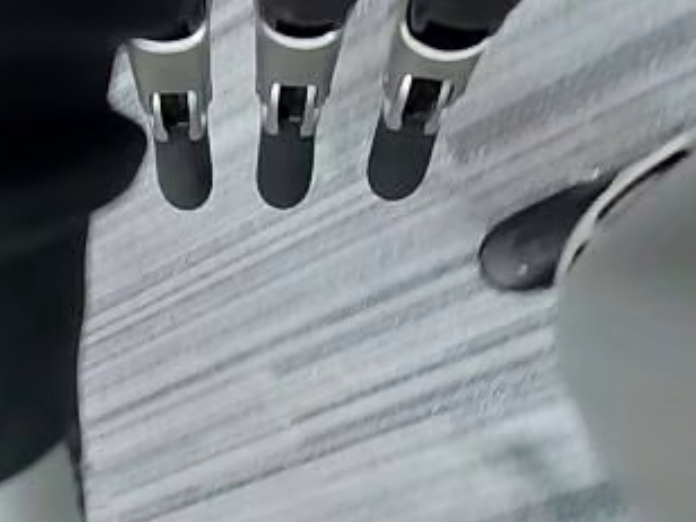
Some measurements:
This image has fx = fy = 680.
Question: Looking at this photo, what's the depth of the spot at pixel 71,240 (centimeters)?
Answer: The spot at pixel 71,240 sits about 8.0cm away.

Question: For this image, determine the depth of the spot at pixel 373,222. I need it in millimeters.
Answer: Approximately 686mm.

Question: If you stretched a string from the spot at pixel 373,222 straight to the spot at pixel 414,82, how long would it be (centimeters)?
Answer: Around 53.2cm, point to point.

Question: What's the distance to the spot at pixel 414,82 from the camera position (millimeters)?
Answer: Depth: 154mm.

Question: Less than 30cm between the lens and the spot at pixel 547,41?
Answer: no

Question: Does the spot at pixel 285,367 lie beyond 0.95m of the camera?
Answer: no

